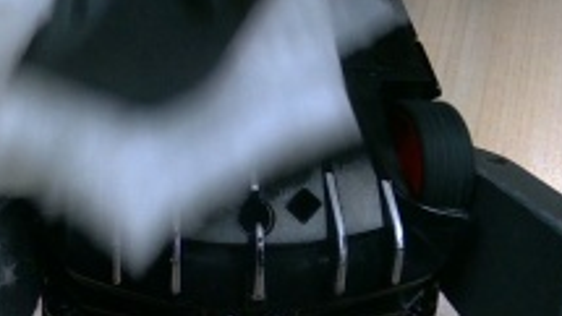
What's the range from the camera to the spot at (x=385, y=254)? 0.077 metres.
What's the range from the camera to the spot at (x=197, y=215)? 0.073 metres.
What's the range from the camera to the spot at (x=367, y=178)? 0.079 metres.
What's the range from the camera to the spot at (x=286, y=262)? 0.074 metres.
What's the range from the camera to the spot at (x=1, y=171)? 0.060 metres.
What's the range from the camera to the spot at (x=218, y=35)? 0.066 metres.
